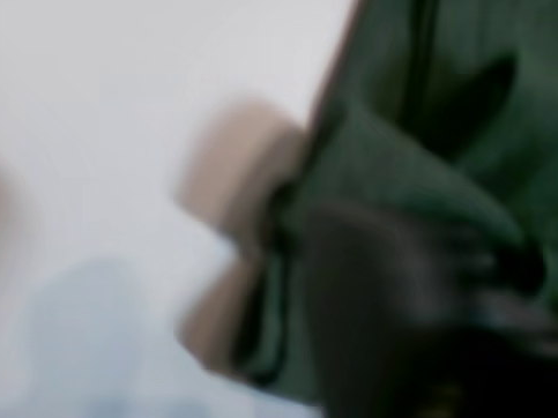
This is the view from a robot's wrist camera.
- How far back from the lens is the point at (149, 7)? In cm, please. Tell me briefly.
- 17.5 cm from the camera.
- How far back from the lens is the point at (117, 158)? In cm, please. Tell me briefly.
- 17.0 cm from the camera.
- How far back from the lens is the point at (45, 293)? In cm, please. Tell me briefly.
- 16.3 cm from the camera.
